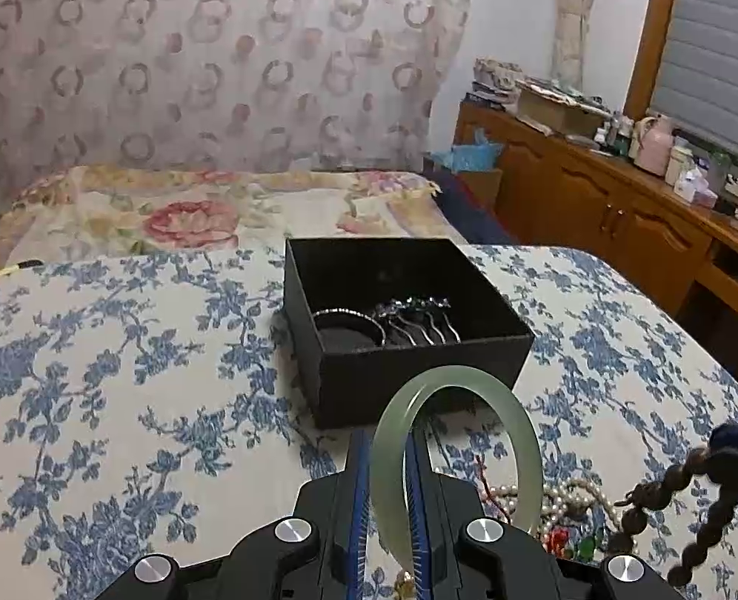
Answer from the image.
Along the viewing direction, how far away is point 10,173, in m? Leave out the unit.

1.577

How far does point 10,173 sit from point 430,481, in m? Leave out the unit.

2.341

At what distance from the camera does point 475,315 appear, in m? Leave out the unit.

0.314

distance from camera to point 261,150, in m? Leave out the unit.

2.039

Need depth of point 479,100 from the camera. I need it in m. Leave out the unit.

2.157

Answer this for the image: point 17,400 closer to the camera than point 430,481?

No

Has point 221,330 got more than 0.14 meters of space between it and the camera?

Yes

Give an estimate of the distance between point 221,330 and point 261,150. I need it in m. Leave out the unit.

1.921

